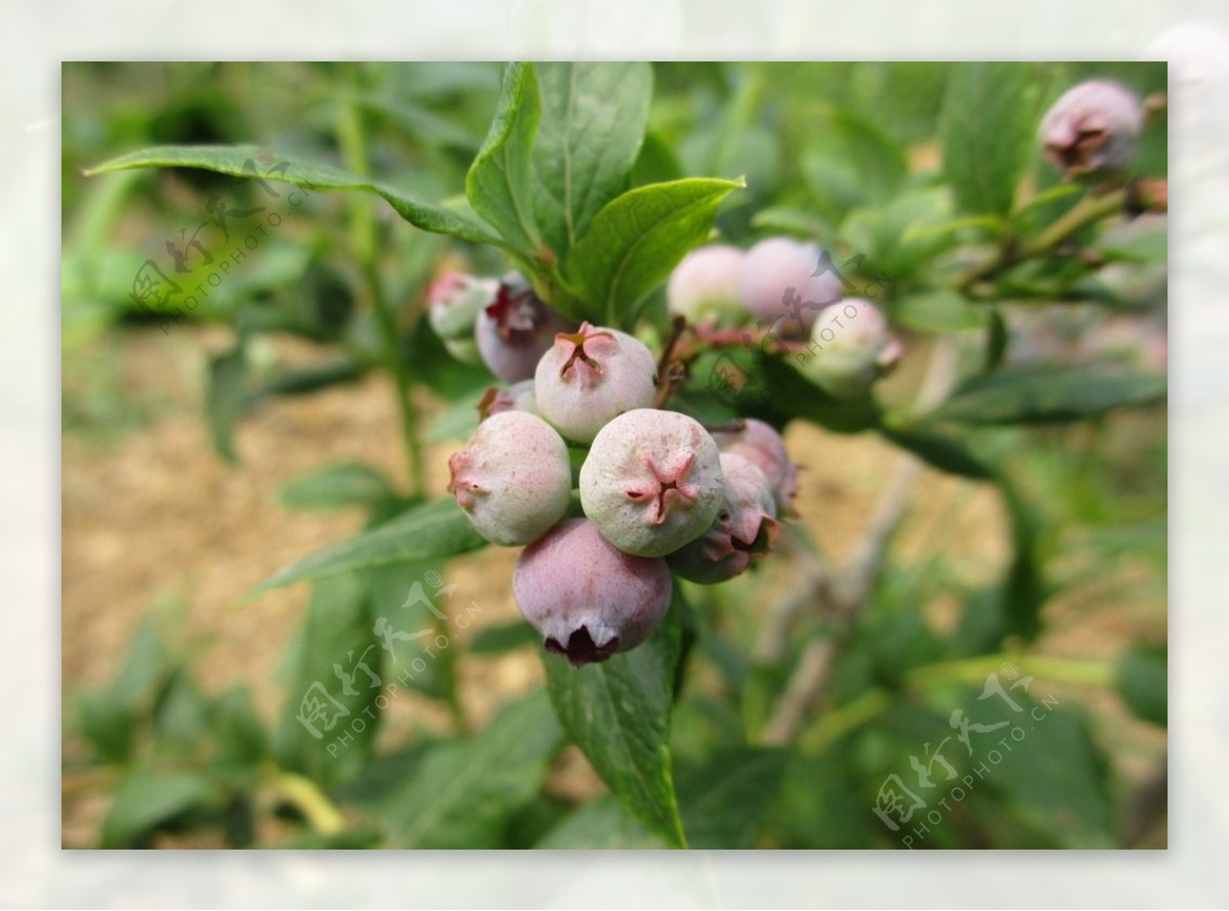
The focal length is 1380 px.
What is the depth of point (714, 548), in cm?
13.2
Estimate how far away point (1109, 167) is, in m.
0.165
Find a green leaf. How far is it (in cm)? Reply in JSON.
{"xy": [299, 178], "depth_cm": 12.7}
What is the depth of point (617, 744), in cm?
14.0
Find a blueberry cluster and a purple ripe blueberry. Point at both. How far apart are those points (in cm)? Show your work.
Blueberry cluster: pixel (620, 475), depth ≈ 12.5 cm
Purple ripe blueberry: pixel (589, 593), depth ≈ 12.8 cm
Gap across the image ≈ 1.1 cm
Depth gap = 12.8 - 12.5 = 0.3 cm
Distance = √(gap across the image² + depth gap²) = √(1.1² + 0.3²) = 1.1 cm
